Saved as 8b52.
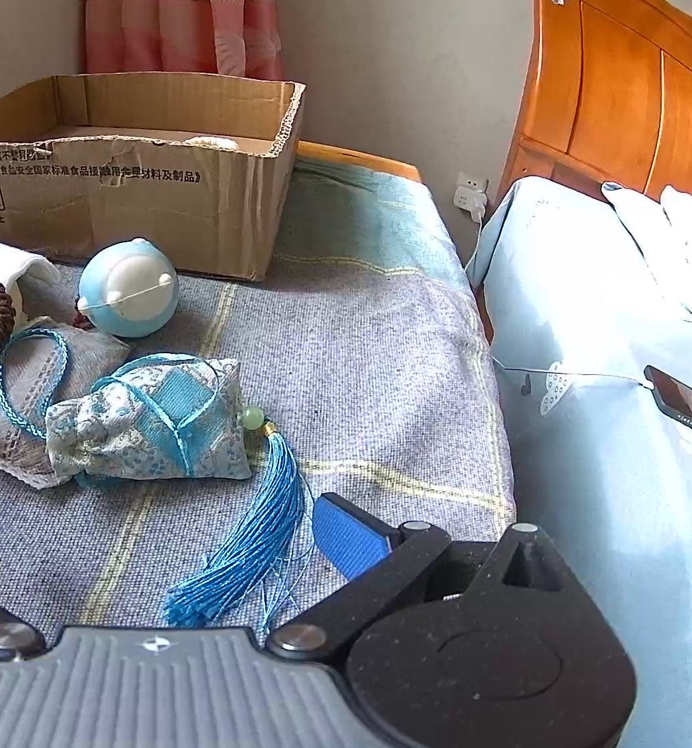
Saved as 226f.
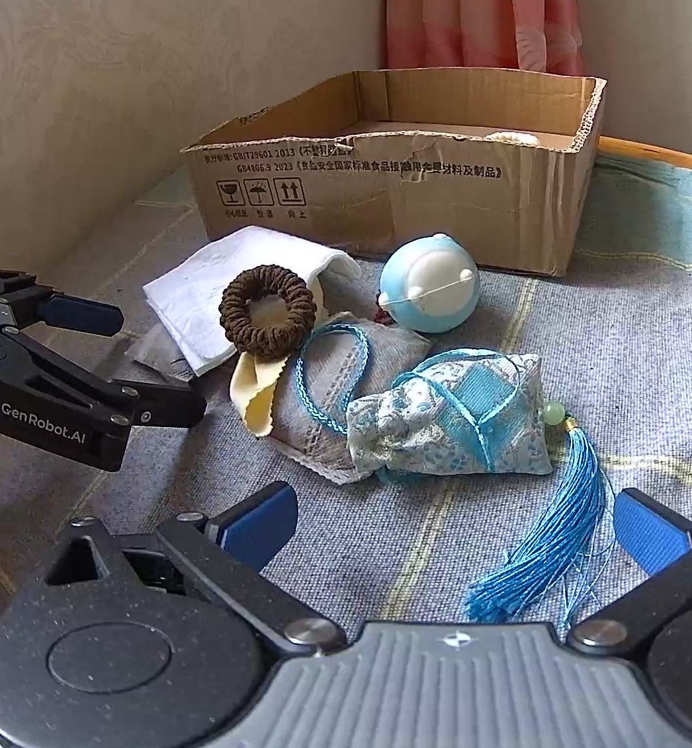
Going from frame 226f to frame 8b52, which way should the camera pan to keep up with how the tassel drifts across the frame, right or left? Left.
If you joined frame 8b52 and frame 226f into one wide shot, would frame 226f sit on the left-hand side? Yes.
